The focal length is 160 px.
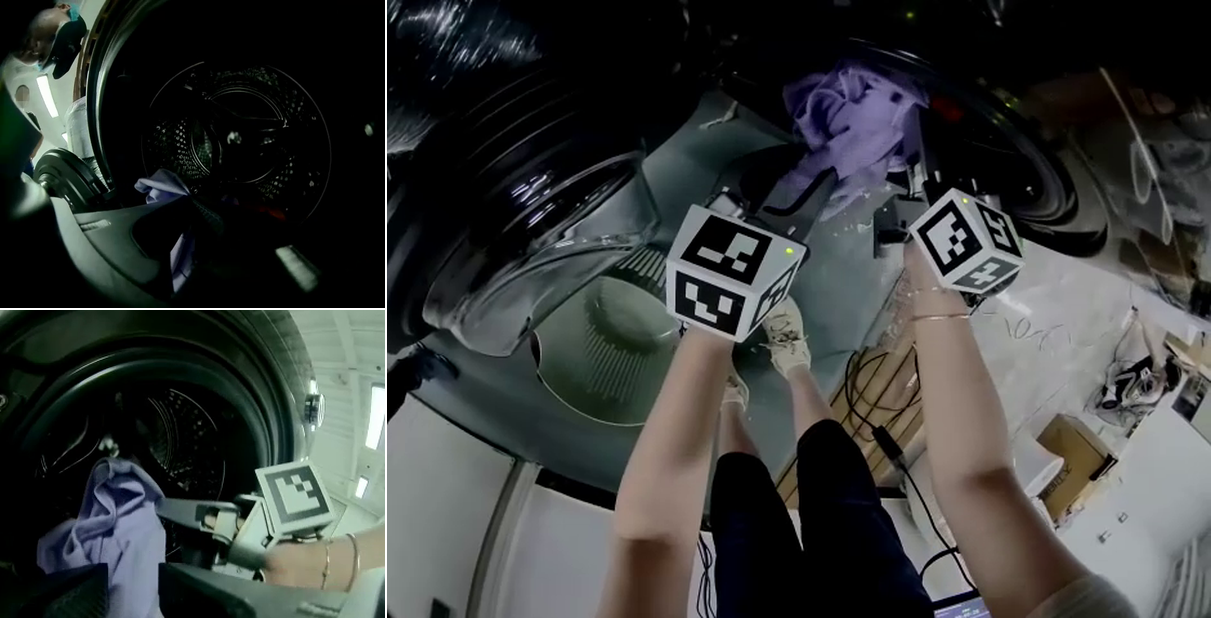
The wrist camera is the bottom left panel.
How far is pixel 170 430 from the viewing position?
0.644m

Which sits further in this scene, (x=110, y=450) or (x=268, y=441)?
(x=110, y=450)

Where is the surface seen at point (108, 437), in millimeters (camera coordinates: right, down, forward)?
(-293, -105, 531)

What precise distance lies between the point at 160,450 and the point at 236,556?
552 mm

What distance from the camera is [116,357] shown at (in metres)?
0.102

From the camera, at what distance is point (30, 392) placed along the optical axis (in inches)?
2.84

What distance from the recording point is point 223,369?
16.6 cm

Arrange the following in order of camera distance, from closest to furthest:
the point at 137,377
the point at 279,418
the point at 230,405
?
the point at 137,377
the point at 230,405
the point at 279,418

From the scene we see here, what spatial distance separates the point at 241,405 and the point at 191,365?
0.081 m

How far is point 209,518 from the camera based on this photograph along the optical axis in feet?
0.567

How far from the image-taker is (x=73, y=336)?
0.250 ft

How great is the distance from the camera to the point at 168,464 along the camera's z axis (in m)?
0.678

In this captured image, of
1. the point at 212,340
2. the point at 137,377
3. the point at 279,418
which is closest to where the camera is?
the point at 137,377

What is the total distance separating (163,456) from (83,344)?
0.582m

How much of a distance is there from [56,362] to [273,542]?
0.694ft

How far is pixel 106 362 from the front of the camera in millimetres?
99

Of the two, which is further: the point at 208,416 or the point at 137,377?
the point at 208,416

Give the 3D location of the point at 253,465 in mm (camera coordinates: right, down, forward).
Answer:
(94, 1, 262)

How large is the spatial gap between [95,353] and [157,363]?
0.049m

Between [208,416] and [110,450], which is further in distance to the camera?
[110,450]

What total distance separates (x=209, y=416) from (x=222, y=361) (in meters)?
0.116

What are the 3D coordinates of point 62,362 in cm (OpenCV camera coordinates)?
(-8.1, -7.5, 8.0)

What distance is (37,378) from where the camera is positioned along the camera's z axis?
7.2 centimetres
